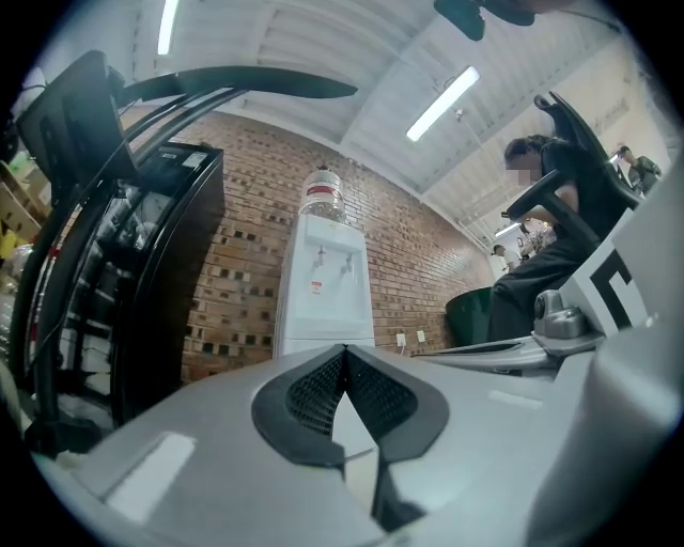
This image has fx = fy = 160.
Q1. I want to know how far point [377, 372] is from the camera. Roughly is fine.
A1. Maybe 8 cm.

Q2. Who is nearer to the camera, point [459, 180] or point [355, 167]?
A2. Point [355, 167] is closer.

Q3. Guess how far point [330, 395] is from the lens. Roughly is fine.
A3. Depth: 9 cm.

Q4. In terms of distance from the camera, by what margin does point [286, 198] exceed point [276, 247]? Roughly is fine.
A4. It's 17 cm farther away.

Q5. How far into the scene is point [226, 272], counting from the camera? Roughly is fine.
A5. The camera is 69 cm from point [226, 272].

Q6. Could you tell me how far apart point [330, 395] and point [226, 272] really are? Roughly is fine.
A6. Approximately 83 cm.

